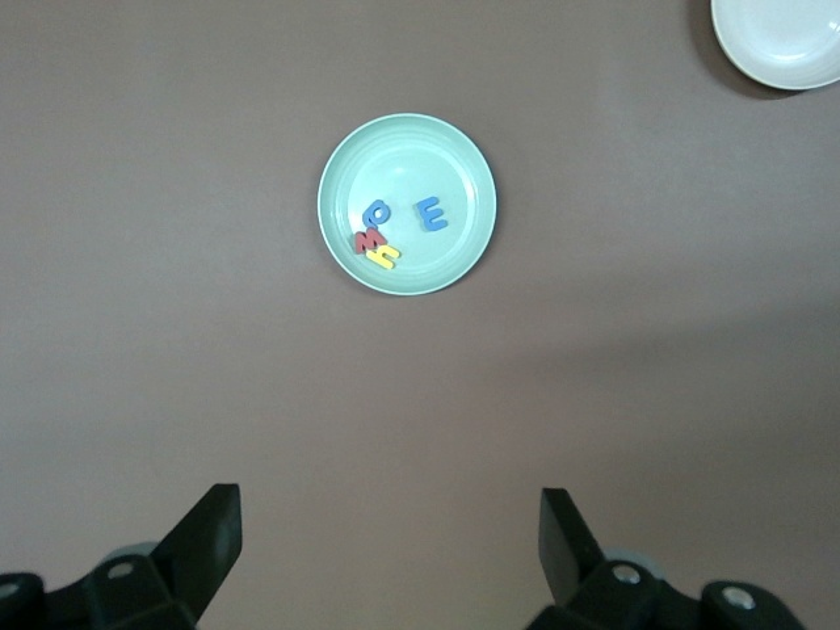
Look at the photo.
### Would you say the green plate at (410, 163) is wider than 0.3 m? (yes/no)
no

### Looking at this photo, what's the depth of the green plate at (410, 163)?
0.579 m

